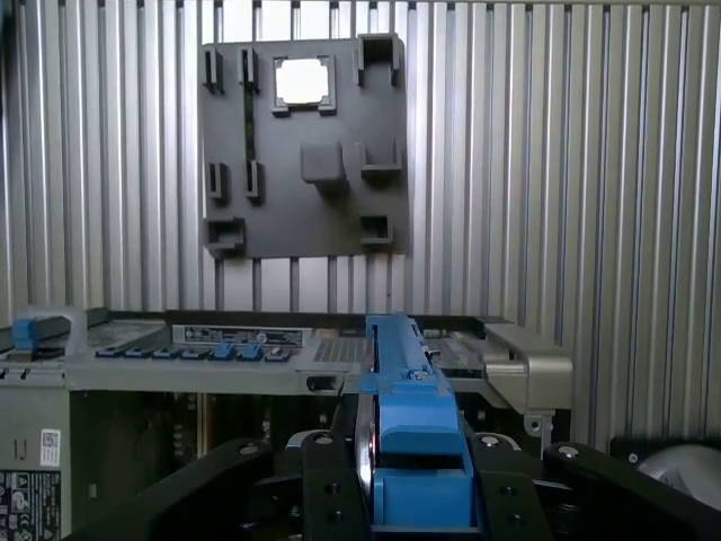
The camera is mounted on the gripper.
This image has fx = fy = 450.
[request] Which object, the surface at x=122, y=446 or the disk seen at x=404, y=396, has more distance to the camera?
[reply] the surface at x=122, y=446
[request] What's the depth to the surface at x=398, y=451, in centimeters?
[reply] about 10.5 cm
[request] distance from camera to the surface at x=489, y=106, in centimeters?
[reply] about 45.4 cm
[request] Depth estimate for the surface at x=665, y=64, please. Report lengths in centimeters.
[reply] about 45.4 cm
[request] Which of the surface at x=296, y=340 and the surface at x=79, y=453 is the camera farther from?
[reply] the surface at x=296, y=340
[request] The surface at x=296, y=340 and the disk seen at x=404, y=396: distance, in centimeters?
[reply] about 33.2 cm
[request] If you measured straight from the surface at x=122, y=446 to the surface at x=79, y=453 with a ruler, what would you get, in centimeters?
[reply] about 5.9 cm
[request] Find the distance between the surface at x=105, y=82 and the camera. Report lengths in centimeters.
[reply] about 45.1 cm
